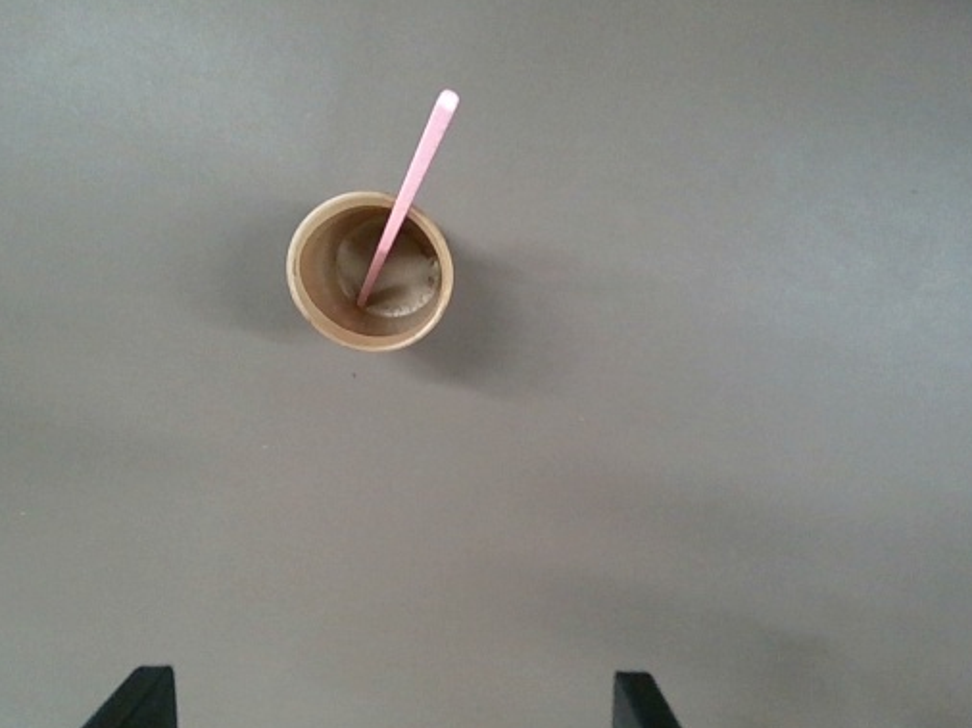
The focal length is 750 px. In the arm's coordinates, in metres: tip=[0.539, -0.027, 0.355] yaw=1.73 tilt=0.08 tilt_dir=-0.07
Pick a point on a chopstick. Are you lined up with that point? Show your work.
Chopstick: at (410, 189)
Spot straight below the gripper: (438, 406)
Offset right in the picture ~ -0.008 m
Offset up in the picture ~ 0.129 m
Picture right, in the arm's axes = (cos(yaw), sin(yaw)) = (cos(1.73), sin(1.73)) = (-0.159, 0.987)
Picture up, in the arm's axes = (-sin(yaw), cos(yaw)) = (-0.987, -0.159)
Move = offset right * picture right + offset up * picture up = -0.008 * (-0.159, 0.987) + 0.129 * (-0.987, -0.159) = (-0.126, -0.028) m
Goal = tip + move = (0.539, -0.027) + (-0.126, -0.028) = (0.413, -0.055) m
Distance to move = sqrt((-0.126)**2 + (-0.028)**2) = 0.129 m
Lined up (within 0.02 m)? 0.129 >= 0.02, so no
